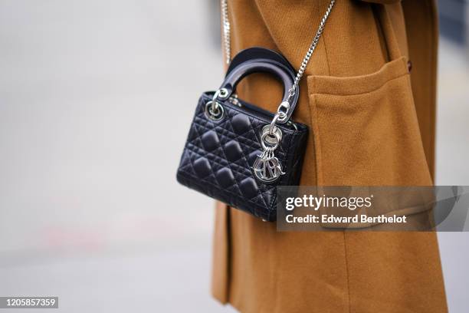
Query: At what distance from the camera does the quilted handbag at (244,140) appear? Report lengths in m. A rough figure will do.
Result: 1.30 m.
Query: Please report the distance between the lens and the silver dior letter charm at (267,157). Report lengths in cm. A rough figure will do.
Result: 127 cm.
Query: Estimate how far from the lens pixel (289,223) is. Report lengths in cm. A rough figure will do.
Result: 133 cm.
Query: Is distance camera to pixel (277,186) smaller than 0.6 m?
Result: No.
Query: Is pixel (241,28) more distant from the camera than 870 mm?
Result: Yes.
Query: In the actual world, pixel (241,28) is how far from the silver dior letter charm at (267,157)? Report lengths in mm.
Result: 238 mm.
